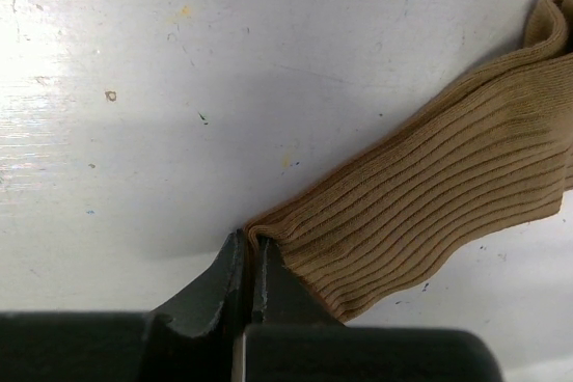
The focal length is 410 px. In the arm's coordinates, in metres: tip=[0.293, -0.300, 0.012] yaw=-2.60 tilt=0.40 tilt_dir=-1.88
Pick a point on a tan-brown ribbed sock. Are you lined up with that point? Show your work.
Tan-brown ribbed sock: pixel (485, 162)
Going straight down, the gripper lands at: (253, 238)
Offset right in the picture ≈ 0.085 m
Offset up in the picture ≈ 0.026 m
Picture right, in the arm's axes = (cos(yaw), sin(yaw)) = (cos(-2.60), sin(-2.60)) = (-0.857, -0.516)
Picture up, in the arm's axes = (-sin(yaw), cos(yaw)) = (0.516, -0.857)
Move = offset right · picture right + offset up · picture up = 0.085 · (-0.857, -0.516) + 0.026 · (0.516, -0.857) = (-0.059, -0.066) m
Goal = tip + move = (0.293, -0.300) + (-0.059, -0.066) = (0.234, -0.366) m
Distance to move = √((-0.059)² + (-0.066)²) = 0.089 m
Lined up (within 0.02 m)? 0.089 ≥ 0.02, so no
